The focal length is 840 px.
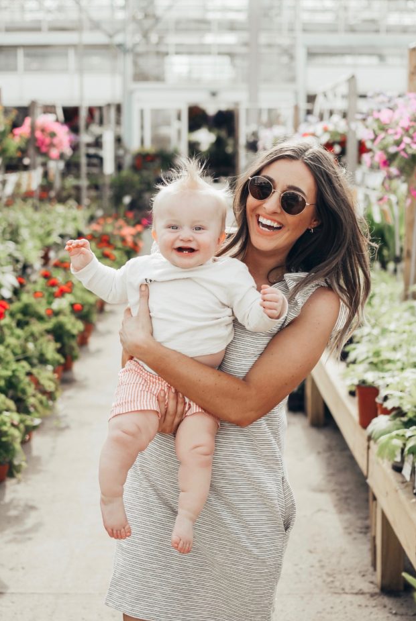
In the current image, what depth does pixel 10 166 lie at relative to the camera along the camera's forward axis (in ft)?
49.2

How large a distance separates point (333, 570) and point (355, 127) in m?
3.90

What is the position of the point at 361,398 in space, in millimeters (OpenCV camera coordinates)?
(576, 329, 3147)

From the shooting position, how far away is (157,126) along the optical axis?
64.7 ft

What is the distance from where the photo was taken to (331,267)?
186 centimetres

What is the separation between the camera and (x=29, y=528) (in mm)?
3379

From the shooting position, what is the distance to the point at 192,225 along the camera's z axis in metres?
1.75

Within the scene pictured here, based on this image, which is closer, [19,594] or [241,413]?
[241,413]

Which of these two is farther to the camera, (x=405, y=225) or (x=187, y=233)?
(x=405, y=225)

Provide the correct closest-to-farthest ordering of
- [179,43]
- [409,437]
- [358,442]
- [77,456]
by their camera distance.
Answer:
1. [409,437]
2. [358,442]
3. [77,456]
4. [179,43]

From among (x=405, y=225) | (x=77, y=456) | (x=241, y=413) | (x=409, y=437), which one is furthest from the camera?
(x=405, y=225)

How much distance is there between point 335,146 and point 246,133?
284 centimetres

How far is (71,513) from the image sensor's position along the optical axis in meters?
3.54

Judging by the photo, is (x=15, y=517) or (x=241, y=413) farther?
(x=15, y=517)

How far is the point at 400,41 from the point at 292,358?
63.8 feet

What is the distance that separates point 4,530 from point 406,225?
2.92 m

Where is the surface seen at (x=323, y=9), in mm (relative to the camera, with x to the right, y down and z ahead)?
(2693, -7050, 19564)

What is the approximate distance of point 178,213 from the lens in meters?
1.74

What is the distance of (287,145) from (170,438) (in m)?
0.69

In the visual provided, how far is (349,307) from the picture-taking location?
190 cm

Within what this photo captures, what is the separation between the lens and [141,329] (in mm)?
1728

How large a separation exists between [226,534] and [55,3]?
64.9 ft

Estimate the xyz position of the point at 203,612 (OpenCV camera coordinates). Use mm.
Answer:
(-9, 642, 1794)
